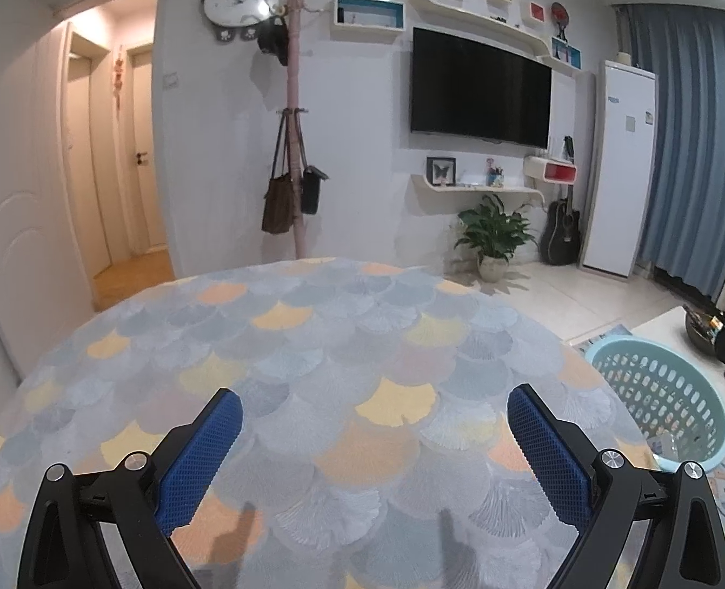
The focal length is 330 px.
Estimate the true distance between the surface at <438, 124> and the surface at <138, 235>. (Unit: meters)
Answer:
Roughly 2.81 meters in a straight line.
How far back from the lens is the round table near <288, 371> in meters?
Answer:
It's about 0.25 meters away.
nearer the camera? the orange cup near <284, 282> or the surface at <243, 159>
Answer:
I can't answer that: there isn't an orange cup in the photo.
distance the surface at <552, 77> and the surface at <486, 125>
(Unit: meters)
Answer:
They're about 0.82 meters apart.
